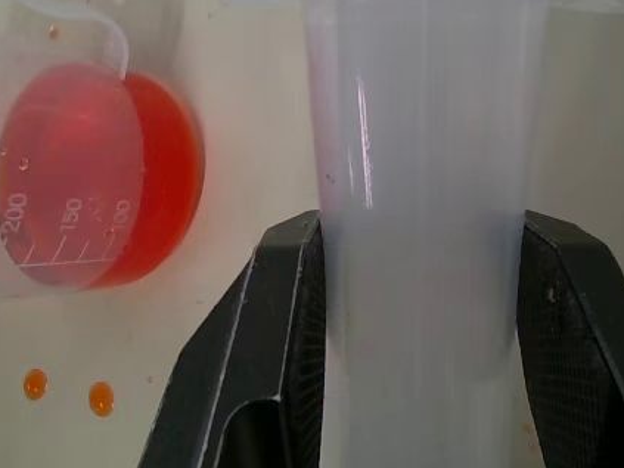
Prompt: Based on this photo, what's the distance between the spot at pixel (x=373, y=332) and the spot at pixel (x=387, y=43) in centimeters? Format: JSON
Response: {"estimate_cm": 4.2}

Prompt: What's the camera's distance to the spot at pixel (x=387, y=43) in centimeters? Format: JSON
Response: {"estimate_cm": 7.5}

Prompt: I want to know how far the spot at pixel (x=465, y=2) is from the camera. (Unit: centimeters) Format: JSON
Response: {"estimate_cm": 7.2}

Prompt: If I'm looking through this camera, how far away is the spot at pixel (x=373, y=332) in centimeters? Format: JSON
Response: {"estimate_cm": 8.8}

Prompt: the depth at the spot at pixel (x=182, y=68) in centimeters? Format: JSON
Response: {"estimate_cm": 16.1}

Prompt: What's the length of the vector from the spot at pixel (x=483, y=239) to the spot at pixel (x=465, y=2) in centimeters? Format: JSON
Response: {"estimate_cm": 3.2}

